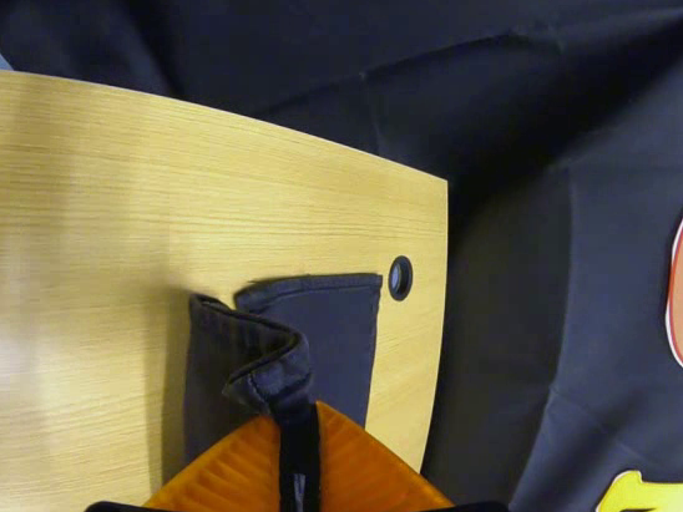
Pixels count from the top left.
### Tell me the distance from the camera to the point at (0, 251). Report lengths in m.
0.15 m

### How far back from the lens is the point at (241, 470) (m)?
0.10 m

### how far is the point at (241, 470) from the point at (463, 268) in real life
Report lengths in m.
0.53 m

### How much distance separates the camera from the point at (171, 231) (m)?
0.24 m

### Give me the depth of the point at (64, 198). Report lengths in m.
0.18 m

